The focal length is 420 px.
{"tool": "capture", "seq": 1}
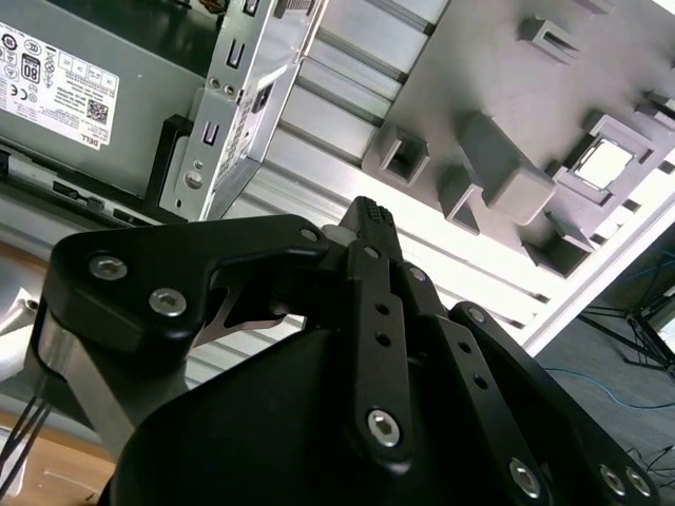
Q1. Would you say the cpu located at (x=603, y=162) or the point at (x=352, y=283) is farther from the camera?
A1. the cpu located at (x=603, y=162)

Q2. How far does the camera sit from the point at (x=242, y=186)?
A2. around 32.4 cm

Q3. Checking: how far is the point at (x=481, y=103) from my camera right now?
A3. around 33.3 cm

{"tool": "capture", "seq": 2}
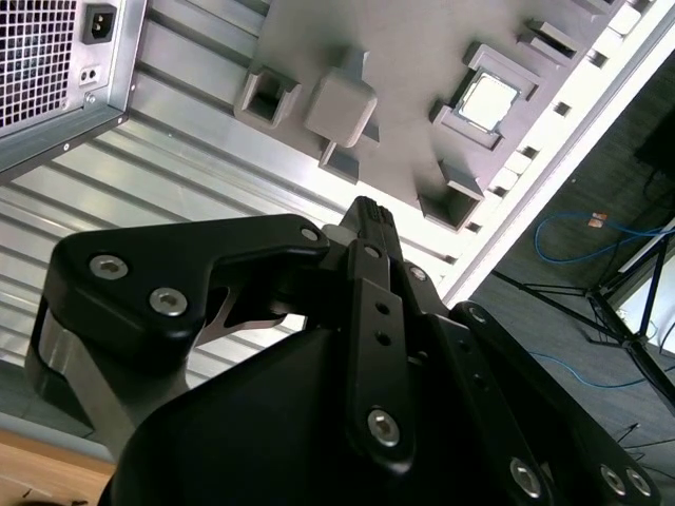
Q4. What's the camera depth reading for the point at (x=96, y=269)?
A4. around 7.4 cm

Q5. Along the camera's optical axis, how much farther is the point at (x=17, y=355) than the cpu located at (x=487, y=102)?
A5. around 20.0 cm

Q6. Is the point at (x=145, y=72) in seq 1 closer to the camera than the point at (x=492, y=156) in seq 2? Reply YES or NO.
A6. YES

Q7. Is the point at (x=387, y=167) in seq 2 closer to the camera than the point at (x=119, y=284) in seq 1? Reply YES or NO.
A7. NO

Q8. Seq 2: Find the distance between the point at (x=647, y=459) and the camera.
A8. around 189.6 cm

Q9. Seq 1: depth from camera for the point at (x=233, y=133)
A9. around 20.2 cm

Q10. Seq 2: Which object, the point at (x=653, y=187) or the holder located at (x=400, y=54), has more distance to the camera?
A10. the point at (x=653, y=187)

